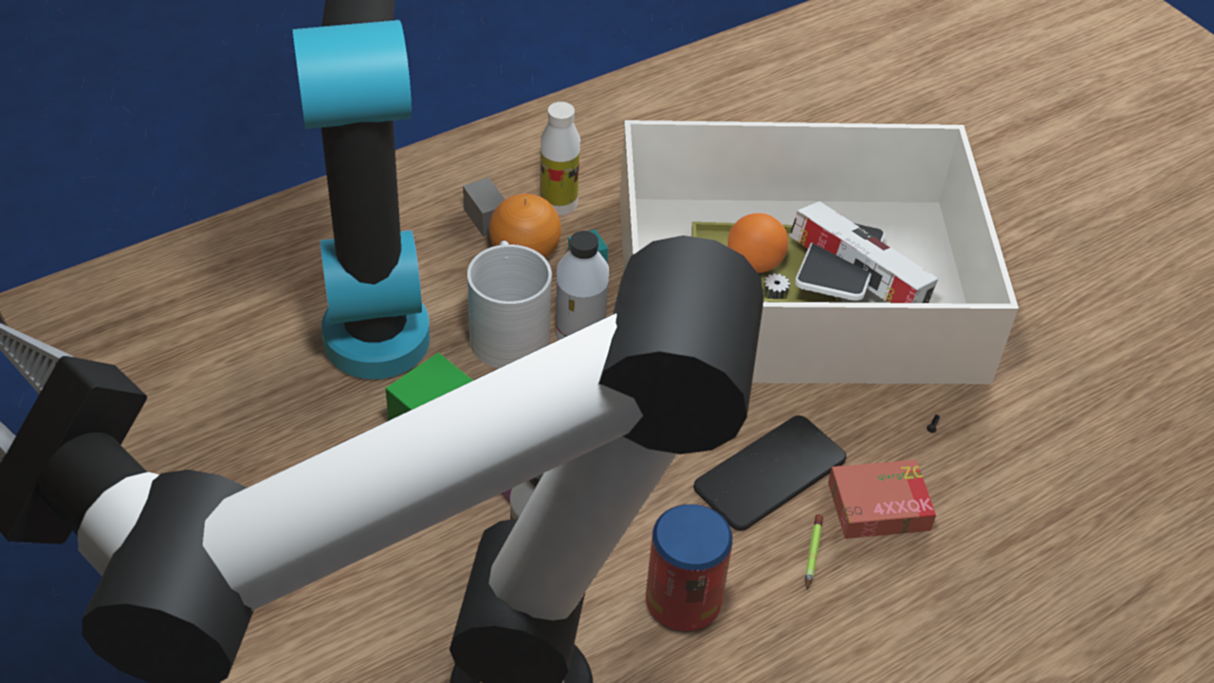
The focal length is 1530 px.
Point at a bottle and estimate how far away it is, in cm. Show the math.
Pixel: (580, 286)
Endpoints: (557, 285), (607, 286)
Apparent size = sqrt((607 - 557)**2 + (286 - 285)**2) = 50 px
True size ~ 5.4 cm
Distance from the camera = focal length * true size / apparent size = 1530 * 5.4 / 50 = 165.2 cm
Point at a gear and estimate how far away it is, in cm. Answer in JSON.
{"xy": [776, 286], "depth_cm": 173.9}
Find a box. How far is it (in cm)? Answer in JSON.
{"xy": [865, 254], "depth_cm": 172.3}
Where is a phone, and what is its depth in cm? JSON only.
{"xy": [769, 472], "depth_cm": 157.6}
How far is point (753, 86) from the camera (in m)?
2.028
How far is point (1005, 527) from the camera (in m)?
1.552
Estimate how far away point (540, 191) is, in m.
1.835
